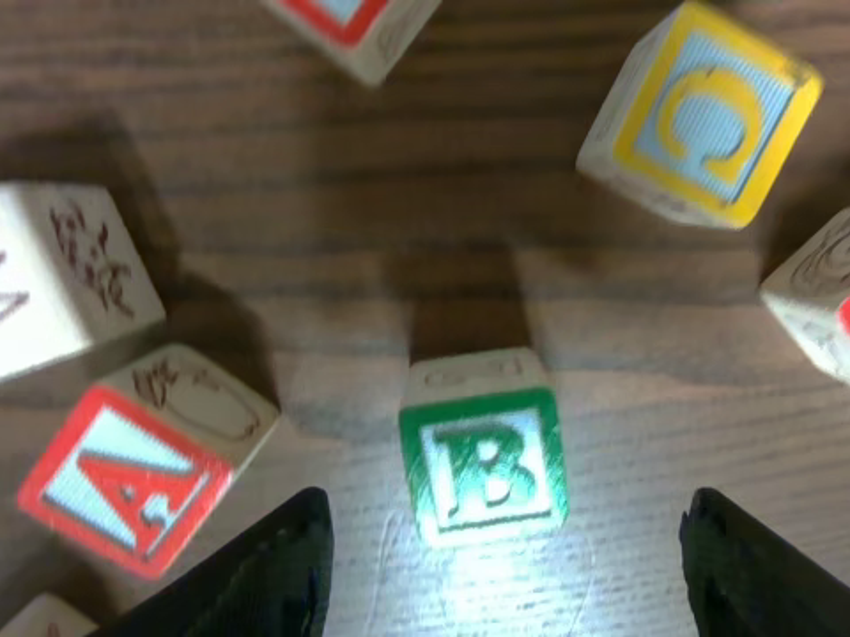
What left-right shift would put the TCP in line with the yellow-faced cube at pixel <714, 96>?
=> right 3.7 cm
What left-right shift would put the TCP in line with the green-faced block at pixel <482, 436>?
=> left 0.3 cm
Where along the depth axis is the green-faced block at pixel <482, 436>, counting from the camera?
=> 10.8 cm
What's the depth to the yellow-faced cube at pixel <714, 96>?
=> 10.0 cm
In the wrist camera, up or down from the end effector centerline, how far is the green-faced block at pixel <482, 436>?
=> up 0.5 cm
